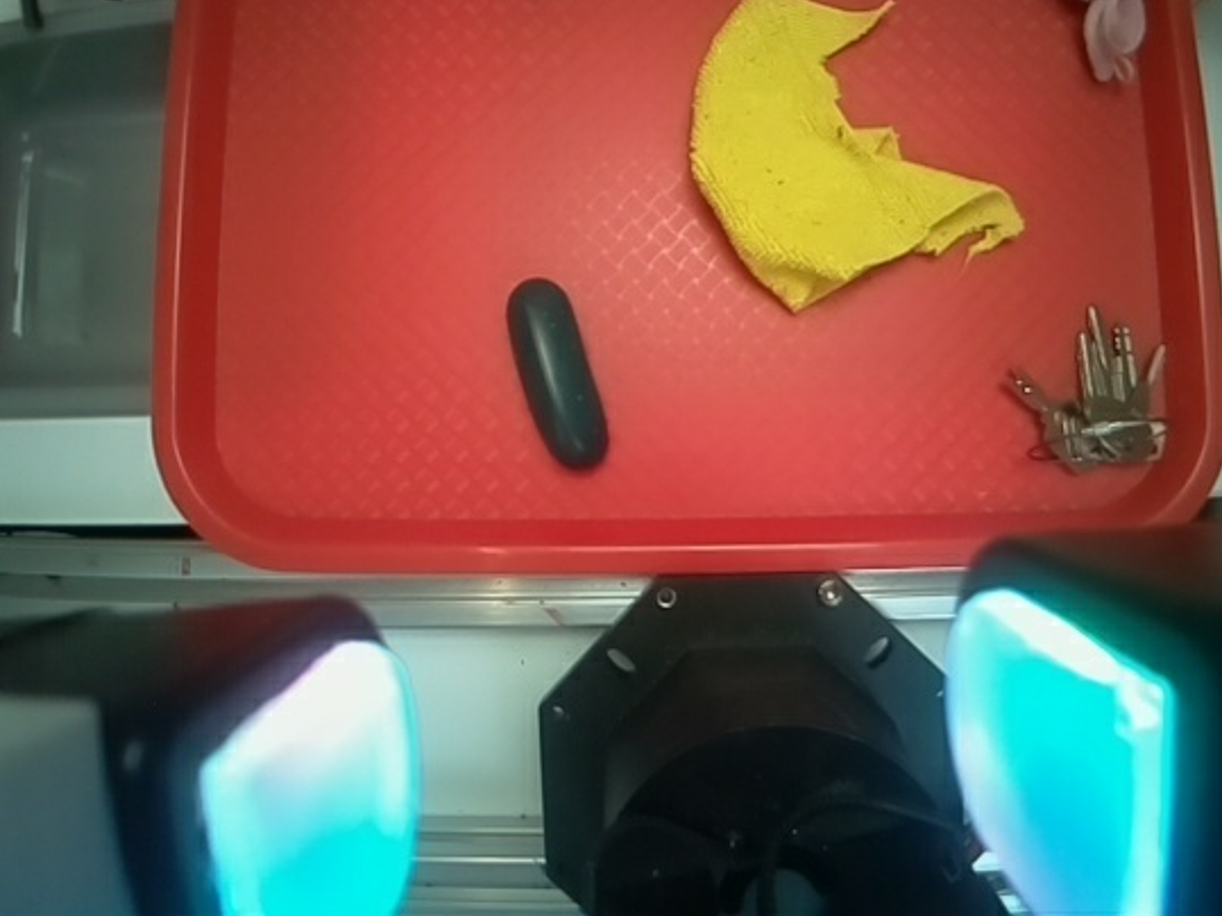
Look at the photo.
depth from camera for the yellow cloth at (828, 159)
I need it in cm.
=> ~26.9 cm
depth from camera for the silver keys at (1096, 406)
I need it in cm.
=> ~28.1 cm
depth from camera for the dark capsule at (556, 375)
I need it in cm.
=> ~26.7 cm
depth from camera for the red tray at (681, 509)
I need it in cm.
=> ~28.2 cm
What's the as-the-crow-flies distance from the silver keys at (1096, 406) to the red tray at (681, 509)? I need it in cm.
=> ~16.3 cm
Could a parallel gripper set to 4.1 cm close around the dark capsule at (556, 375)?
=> yes
